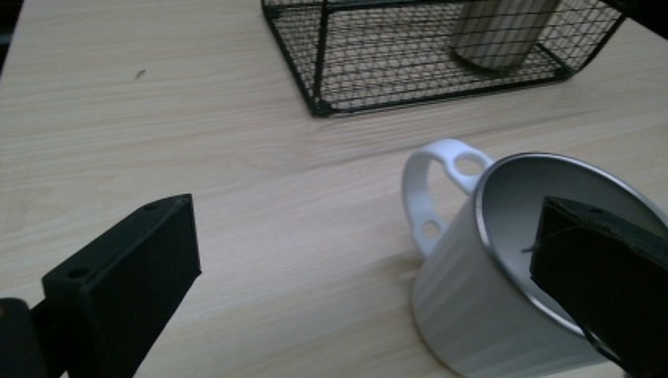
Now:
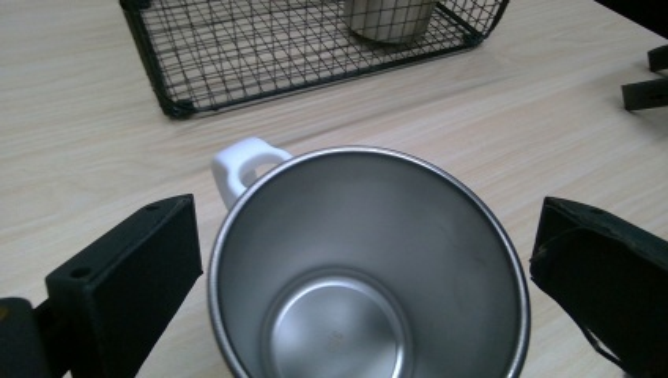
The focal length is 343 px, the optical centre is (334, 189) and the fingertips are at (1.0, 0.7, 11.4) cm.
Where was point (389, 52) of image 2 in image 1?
[492, 78]
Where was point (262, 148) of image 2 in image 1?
[467, 148]
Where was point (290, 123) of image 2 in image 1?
[412, 130]
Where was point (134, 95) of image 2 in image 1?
[280, 92]
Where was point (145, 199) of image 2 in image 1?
[302, 180]
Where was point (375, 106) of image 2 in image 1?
[482, 124]
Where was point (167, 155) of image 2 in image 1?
[315, 145]
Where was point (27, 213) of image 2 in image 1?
[211, 180]
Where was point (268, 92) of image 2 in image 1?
[394, 101]
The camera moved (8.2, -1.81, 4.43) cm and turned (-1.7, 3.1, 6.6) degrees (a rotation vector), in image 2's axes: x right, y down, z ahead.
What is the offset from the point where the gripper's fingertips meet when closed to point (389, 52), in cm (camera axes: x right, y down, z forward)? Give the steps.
In image 1: (492, 78)
Lens distortion: small
Without the rotation = (492, 78) rotated by (1.7, -3.1, -6.6) degrees = (458, 53)
Shift in x = 458 - 389 = 69 px
Pixels from centre = 458 - 334 = 124 px
Depth = (focal length · move right - pixels from centre · move ahead) / shift = (343 · 8.2 - 124 · 4.43) / 69 = (2812.6 - 549.32) / 69 = 2263.28 / 69 = 32.8 cm
Right of the camera = (x - centre x) · depth / focal length = (389 - 334) · 32.8 / 343 = 5.3 cm
Down from the camera = (y - centre y) · depth / focal length = (52 - 189) · 32.8 / 343 = -13.1 cm
Offset = (right, down, depth) - fingertips = (5.3, -13.1, 32.8) - (1.0, 0.7, 11.4) = (4.3, -13.8, 21.4) cm
Is that point where the fingertips would close? no
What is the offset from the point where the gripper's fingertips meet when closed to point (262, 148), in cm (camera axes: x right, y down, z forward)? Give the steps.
In image 1: (467, 148)
Lens distortion: small
Without the rotation = (467, 148) rotated by (1.7, -3.1, -6.6) degrees = (441, 125)
Shift in x = 441 - 262 = 179 px
Pixels from centre = 441 - 334 = 107 px
Depth = (focal length · move right - pixels from centre · move ahead) / shift = (343 · 8.2 - 107 · 4.43) / 179 = (2812.6 - 474.01) / 179 = 2338.59 / 179 = 13.1 cm
Right of the camera = (x - centre x) · depth / focal length = (262 - 334) · 13.1 / 343 = -2.7 cm
Down from the camera = (y - centre y) · depth / focal length = (148 - 189) · 13.1 / 343 = -1.6 cm
Offset = (right, down, depth) - fingertips = (-2.7, -1.6, 13.1) - (1.0, 0.7, 11.4) = (-3.7, -2.3, 1.7) cm
Is that point where the fingertips would close? no
